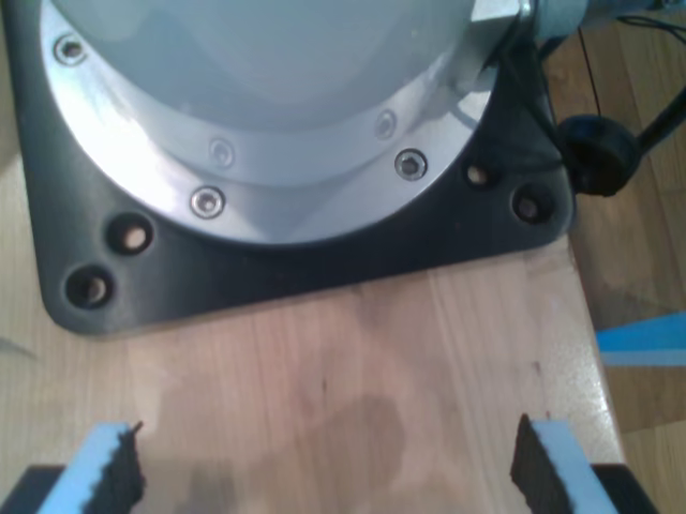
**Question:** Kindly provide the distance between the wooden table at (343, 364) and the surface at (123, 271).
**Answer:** approx. 0.065 m

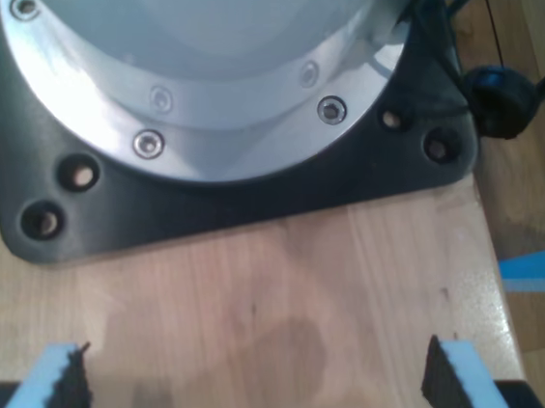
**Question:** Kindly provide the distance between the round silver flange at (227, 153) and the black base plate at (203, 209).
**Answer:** approx. 0.020 m

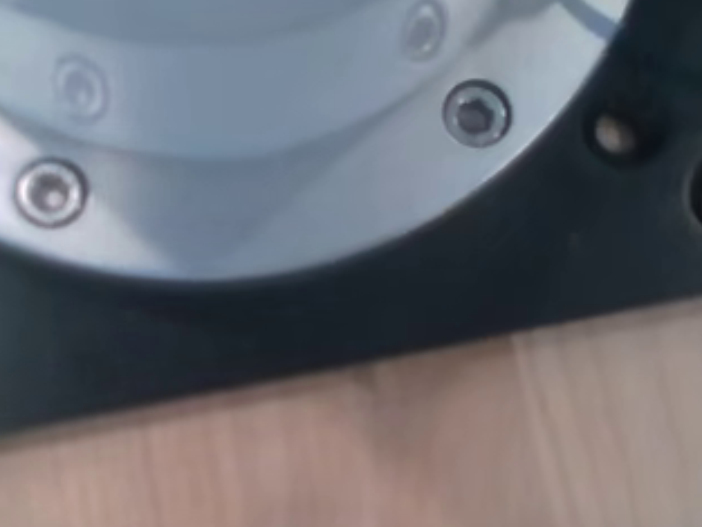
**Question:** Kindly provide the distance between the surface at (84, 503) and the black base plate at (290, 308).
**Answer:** approx. 0.037 m

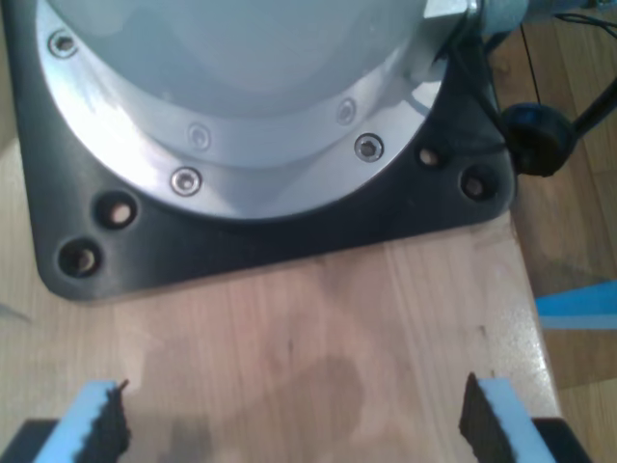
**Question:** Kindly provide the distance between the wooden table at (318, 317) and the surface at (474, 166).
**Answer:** approx. 0.070 m

